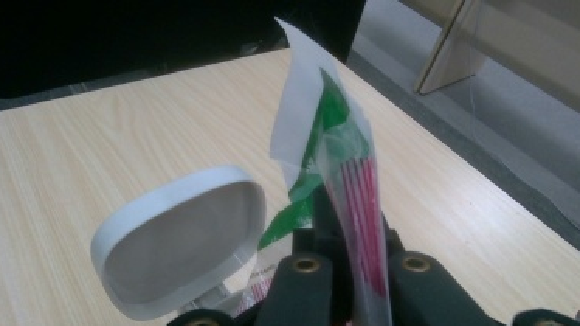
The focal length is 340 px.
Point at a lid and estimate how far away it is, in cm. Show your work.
Position in the image: (177, 236)
Edge pixels: (101, 282), (264, 201)
Span in the image = √((264 - 101)² + (282 - 201)²) = 182 px
True span ≈ 7.2 cm
Depth = focal length × true span / span in the image = 340 × 7.2 / 182 = 13.5 cm
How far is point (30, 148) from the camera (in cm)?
33.9
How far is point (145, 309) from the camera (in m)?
0.153
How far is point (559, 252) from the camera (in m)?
0.379
